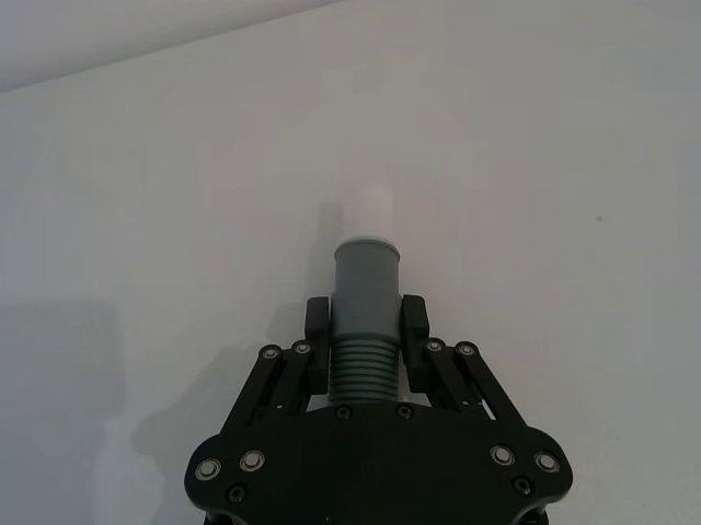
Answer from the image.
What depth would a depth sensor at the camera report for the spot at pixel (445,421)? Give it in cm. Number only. 11.2
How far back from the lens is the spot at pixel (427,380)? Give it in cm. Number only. 14.7
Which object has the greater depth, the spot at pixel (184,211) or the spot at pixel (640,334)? spot at pixel (184,211)
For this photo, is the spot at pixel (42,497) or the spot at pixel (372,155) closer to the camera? spot at pixel (42,497)
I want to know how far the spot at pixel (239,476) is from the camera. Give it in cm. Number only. 9.7
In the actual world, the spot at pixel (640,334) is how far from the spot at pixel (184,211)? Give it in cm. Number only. 21.3
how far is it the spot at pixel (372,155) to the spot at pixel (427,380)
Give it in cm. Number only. 12.5
